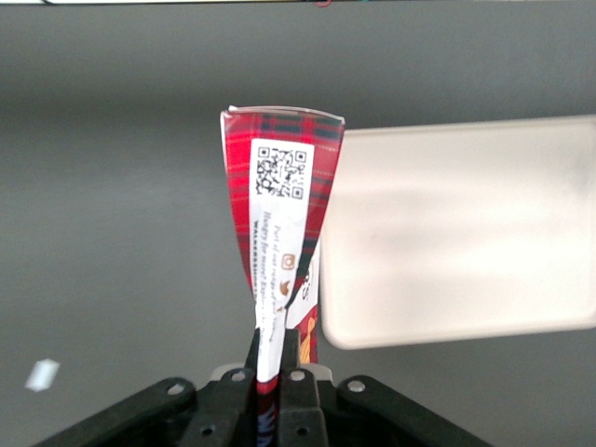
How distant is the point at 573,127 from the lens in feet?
1.466

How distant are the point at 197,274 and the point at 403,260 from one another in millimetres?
257

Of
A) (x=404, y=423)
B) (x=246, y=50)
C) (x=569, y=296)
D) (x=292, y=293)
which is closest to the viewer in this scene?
(x=404, y=423)

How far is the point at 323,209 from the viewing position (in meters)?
0.117

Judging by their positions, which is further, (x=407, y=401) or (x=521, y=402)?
(x=521, y=402)

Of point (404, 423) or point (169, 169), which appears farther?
point (169, 169)

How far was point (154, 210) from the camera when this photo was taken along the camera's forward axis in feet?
1.423

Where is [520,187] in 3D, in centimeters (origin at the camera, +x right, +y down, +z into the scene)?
(27.6, -5.1, 45.2)

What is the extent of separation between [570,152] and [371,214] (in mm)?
263

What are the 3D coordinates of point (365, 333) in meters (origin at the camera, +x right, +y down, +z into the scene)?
(0.083, 0.135, 0.461)

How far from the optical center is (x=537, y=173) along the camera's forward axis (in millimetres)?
451

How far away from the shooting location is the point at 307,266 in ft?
0.382

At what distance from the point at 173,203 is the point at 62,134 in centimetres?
14.9

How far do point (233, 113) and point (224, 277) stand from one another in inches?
13.90

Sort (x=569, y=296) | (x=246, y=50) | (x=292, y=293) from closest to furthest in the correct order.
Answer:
(x=292, y=293) < (x=246, y=50) < (x=569, y=296)

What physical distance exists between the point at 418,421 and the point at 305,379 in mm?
36

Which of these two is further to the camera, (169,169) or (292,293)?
(169,169)

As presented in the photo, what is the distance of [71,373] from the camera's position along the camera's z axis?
44.8 centimetres

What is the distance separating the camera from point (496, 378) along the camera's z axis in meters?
0.478

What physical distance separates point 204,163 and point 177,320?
197 millimetres

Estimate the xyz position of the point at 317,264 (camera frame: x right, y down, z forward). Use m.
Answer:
(0.009, 0.020, 0.200)

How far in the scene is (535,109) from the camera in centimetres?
44.3

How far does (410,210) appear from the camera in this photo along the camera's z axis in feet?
1.469
